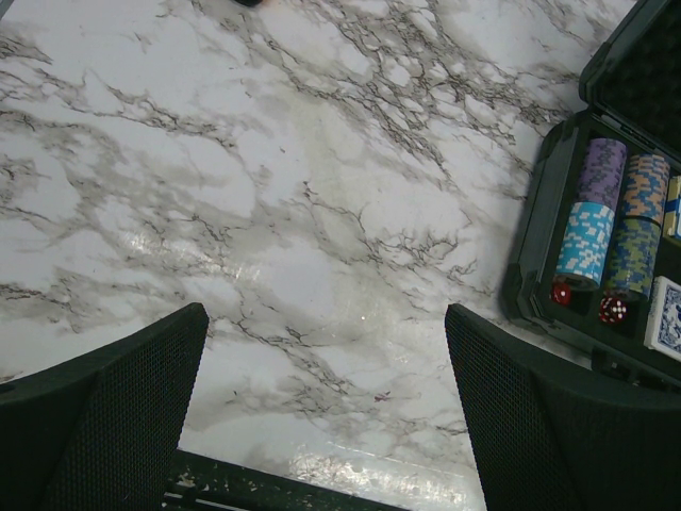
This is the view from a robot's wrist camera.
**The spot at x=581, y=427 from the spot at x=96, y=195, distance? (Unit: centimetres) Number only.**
32.7

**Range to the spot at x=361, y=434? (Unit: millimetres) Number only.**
326

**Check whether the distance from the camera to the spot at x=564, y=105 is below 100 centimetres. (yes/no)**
Yes

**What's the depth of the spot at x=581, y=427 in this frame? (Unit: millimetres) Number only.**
65

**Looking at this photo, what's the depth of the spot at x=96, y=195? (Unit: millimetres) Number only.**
299

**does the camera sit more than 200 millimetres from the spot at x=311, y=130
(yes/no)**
Yes

